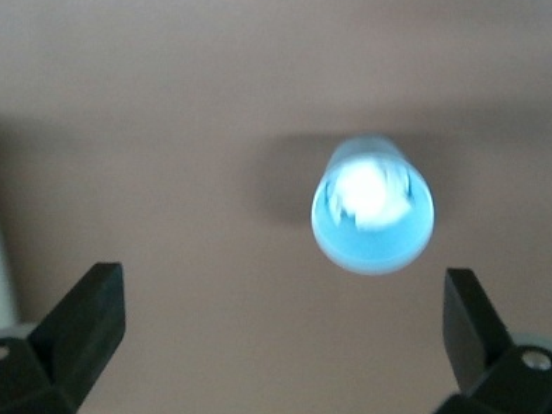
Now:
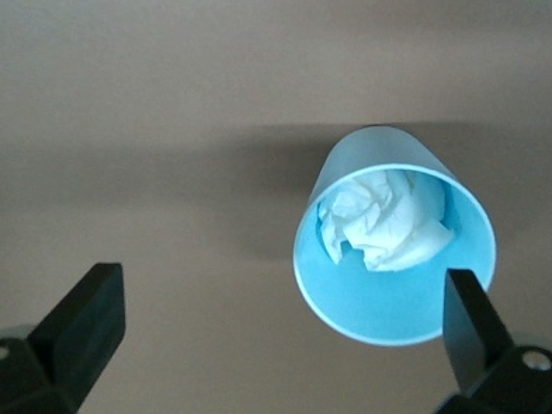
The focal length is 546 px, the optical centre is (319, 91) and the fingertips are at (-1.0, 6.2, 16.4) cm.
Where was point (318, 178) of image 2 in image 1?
[325, 173]
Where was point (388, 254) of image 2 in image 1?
[370, 219]
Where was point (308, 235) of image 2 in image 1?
[319, 204]
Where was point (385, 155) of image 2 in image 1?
[371, 149]
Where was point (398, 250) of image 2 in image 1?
[377, 217]
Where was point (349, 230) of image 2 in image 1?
[344, 206]
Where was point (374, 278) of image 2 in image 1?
[362, 236]
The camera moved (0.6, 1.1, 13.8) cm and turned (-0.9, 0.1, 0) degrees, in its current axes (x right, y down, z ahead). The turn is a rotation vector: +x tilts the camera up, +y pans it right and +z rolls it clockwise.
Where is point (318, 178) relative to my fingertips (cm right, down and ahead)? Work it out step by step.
Match in image 1: (325, 173)
Lens distortion: small, but there's too little parallax to triangulate reliably
Estimated depth ≈ 26.0 cm
Right of the camera = (x − centre x) × depth / focal length = (318 − 319) × 26.0 / 546 = 0.0 cm
Down from the camera = (y − centre y) × depth / focal length = (178 − 91) × 26.0 / 546 = 4.1 cm
Offset = (right, down, depth) − fingertips = (0.0, 4.1, 26.0) − (-1.0, 6.2, 16.4) = (1.0, -2.1, 9.6) cm
Would closing now pinch that exact spot? no
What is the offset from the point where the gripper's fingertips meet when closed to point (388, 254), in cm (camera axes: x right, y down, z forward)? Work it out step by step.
Match in image 1: (370, 219)
Lens distortion: small
With the camera's turn undone = (370, 219) rotated by (0.9, -0.1, 0) degrees = (369, 210)
Parallax in y = 210 − 254 = -44 px
Pixels from centre = 210 − 91 = 119 px
Depth = (focal length × move down − pixels from centre × move ahead) / parallax = (546 × 1.1 − 119 × 13.8) / (-44) = (600.6 − 1642.2) / (-44) = -1041.6 / (-44) = 23.7 cm
Right of the camera = (x − centre x) × depth / focal length = (388 − 319) × 23.7 / 546 = 3.0 cm
Down from the camera = (y − centre y) × depth / focal length = (254 − 91) × 23.7 / 546 = 7.1 cm
Offset = (right, down, depth) − fingertips = (3.0, 7.1, 23.7) − (-1.0, 6.2, 16.4) = (4.0, 0.9, 7.3) cm
Would closing now pinch that exact spot? no
